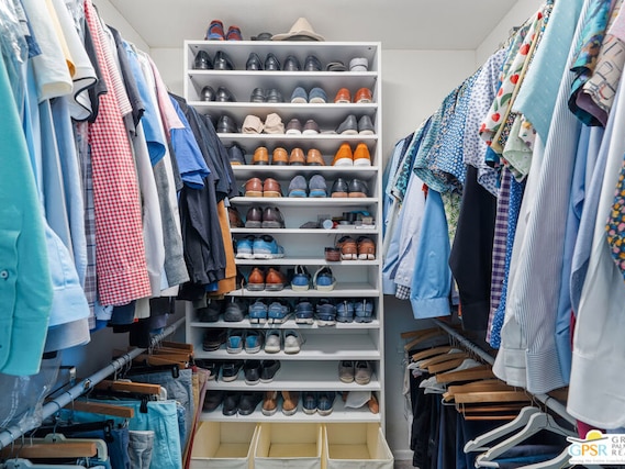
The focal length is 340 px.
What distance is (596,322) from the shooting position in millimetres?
464

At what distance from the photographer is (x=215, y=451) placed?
5.74ft

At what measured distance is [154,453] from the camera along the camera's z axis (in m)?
1.01

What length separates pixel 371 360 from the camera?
1.87 m

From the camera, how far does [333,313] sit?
1.72 m

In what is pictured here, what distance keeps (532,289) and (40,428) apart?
1.19m

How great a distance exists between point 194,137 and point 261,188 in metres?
0.61

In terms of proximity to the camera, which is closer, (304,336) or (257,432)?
(257,432)

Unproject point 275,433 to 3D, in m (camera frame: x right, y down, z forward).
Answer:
(-0.19, 1.02, 1.77)

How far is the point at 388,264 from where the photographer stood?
1490 millimetres

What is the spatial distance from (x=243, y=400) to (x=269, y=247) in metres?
0.77

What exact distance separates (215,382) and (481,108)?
5.29 ft

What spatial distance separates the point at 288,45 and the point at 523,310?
64.7 inches

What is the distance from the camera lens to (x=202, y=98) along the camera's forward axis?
5.80 feet

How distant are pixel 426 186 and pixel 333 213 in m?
0.89

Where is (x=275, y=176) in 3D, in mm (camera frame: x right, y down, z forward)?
(-206, -322, 1896)

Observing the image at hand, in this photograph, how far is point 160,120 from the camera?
96cm

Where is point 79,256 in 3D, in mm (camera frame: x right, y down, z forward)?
(-408, 38, 605)

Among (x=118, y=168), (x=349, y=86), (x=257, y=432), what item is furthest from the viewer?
(x=349, y=86)

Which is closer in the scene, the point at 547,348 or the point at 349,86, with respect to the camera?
the point at 547,348

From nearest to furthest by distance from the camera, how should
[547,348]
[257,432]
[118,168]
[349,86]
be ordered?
1. [547,348]
2. [118,168]
3. [257,432]
4. [349,86]

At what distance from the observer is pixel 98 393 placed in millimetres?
1111

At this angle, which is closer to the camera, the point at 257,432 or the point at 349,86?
the point at 257,432
